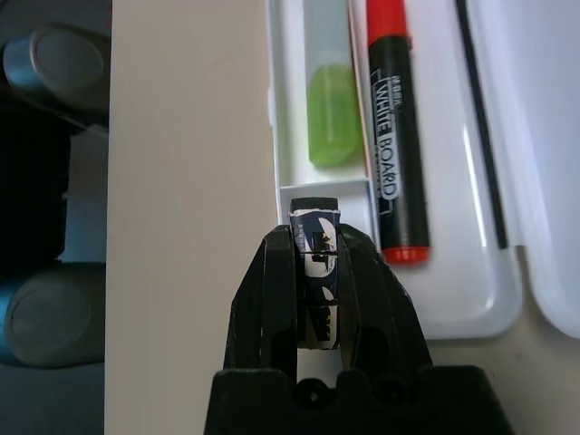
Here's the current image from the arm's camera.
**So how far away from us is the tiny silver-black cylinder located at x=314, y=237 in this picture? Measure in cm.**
Approximately 11 centimetres.

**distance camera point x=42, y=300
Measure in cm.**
Roughly 28 centimetres.

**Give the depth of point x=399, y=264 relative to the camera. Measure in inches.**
About 6 inches from the camera.

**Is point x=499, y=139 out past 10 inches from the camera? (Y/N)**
N.

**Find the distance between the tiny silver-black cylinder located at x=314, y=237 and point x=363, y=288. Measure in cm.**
I get 3 centimetres.

